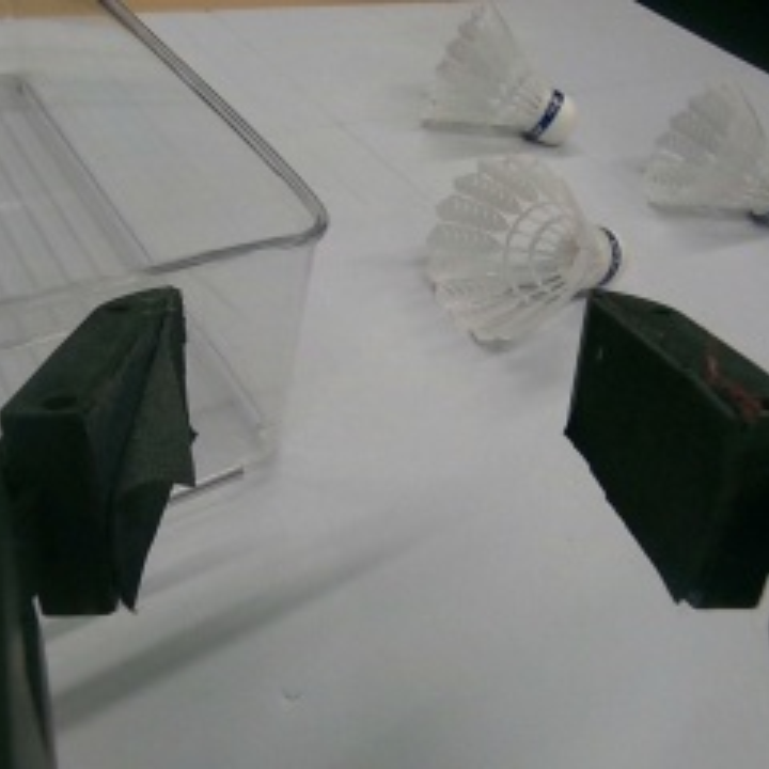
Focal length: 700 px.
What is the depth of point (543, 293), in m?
0.26
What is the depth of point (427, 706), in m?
0.15
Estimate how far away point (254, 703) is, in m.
0.15
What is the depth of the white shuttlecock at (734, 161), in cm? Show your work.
Real span: about 5.3 cm
Edge pixels: (726, 211), (745, 97)
Span in pixels = sqrt((745 - 726)^2 + (211 - 97)^2) = 116 px
Distance from the camera = focal length * real span / span in pixels = 700 * 5.3 / 116 = 32.0 cm
